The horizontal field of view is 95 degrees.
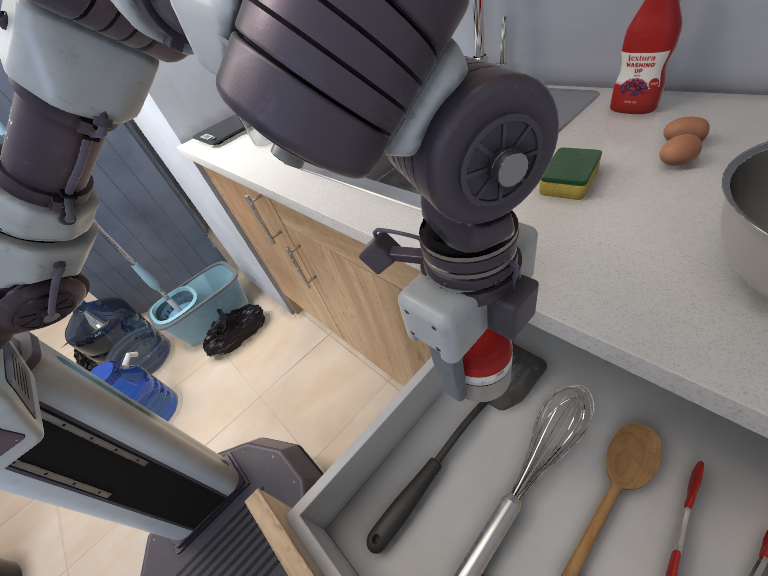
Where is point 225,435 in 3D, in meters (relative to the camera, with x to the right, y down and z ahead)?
(-0.639, 0.594, 1.424)

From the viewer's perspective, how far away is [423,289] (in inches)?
9.37

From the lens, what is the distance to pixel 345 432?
4.325 feet

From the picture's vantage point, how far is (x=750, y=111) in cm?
58.2

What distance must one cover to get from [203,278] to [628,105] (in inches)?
75.12

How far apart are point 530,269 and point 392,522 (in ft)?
1.09

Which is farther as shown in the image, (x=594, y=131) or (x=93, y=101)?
(x=594, y=131)

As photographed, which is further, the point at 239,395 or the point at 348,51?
the point at 239,395

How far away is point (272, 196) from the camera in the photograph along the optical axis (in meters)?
0.81

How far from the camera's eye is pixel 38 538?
4.288 ft

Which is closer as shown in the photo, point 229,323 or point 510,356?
point 510,356

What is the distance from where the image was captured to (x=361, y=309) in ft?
3.30

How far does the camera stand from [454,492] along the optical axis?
428 mm

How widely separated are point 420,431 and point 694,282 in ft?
1.21

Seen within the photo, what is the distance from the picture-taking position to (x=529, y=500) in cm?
40.6

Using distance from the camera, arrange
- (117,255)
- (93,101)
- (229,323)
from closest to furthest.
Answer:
(93,101), (229,323), (117,255)

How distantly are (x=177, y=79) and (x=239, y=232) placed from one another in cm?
54.5

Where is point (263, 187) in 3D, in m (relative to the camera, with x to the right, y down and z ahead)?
(-0.276, -0.230, 0.809)

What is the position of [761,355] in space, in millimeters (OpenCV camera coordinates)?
(344, 62, 322)

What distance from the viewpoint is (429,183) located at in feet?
0.53

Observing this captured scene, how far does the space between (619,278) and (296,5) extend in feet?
1.44

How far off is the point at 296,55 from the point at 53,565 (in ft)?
6.21

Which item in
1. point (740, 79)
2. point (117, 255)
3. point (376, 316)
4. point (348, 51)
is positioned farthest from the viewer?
point (117, 255)
